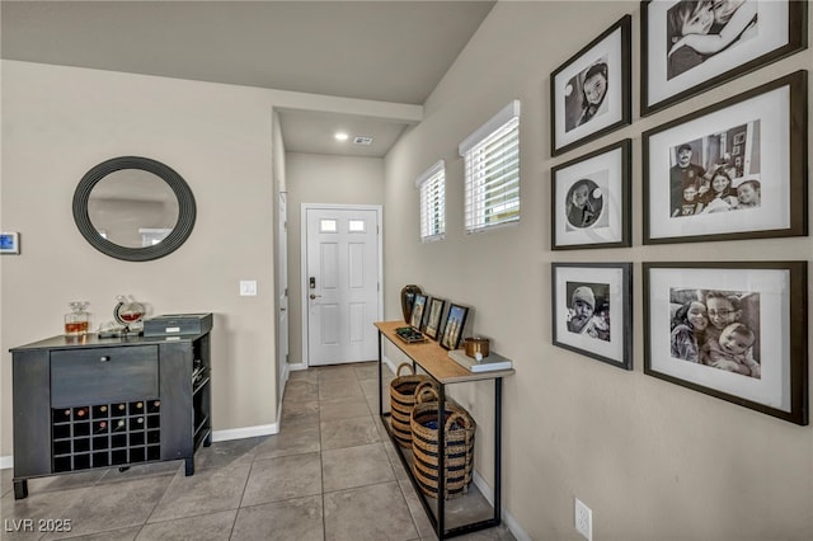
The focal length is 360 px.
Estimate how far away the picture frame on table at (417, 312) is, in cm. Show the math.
Edge pixels: (422, 293), (415, 328)
Physical size ≈ 29.9 cm
Size in pixels = sqrt((422 - 415)^2 + (328 - 293)^2) = 36 px
Depth = focal length * physical size / size in pixels = 360 * 29.9 / 36 = 299.0 cm
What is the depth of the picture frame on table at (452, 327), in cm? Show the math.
Edge pixels: (460, 304), (448, 350)
Physical size ≈ 30.4 cm
Size in pixels = sqrt((460 - 448)^2 + (350 - 304)^2) = 48 px
Depth = focal length * physical size / size in pixels = 360 * 30.4 / 48 = 228.0 cm
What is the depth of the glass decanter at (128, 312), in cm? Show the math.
Edge pixels: (129, 295), (129, 332)
Physical size ≈ 26.1 cm
Size in pixels = 332 - 295 = 37 px
Depth = focal length * physical size / size in pixels = 360 * 26.1 / 37 = 253.9 cm
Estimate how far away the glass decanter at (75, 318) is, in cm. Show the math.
Edge pixels: (77, 300), (77, 335)
Physical size ≈ 24.6 cm
Size in pixels = 335 - 300 = 35 px
Depth = focal length * physical size / size in pixels = 360 * 24.6 / 35 = 253.0 cm
